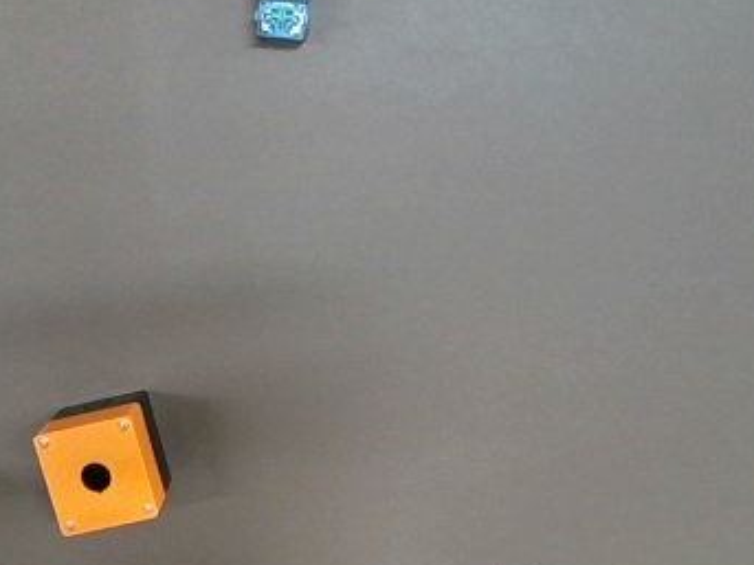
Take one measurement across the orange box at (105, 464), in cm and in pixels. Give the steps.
Physical size ≈ 8.2 cm
Endpoints: (47, 479), (162, 450)
Size in pixels = √((162 - 47)² + (479 - 450)²) = 119 px
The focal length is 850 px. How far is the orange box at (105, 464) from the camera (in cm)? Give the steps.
Distance = focal length × physical size / size in pixels = 850 × 8.2 / 119 = 58.6 cm
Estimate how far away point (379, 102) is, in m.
0.61
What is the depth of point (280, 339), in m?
0.64
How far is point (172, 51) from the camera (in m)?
0.60
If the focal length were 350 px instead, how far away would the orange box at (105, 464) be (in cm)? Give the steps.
Distance = focal length × physical size / size in pixels = 350 × 8.2 / 119 = 24.1 cm
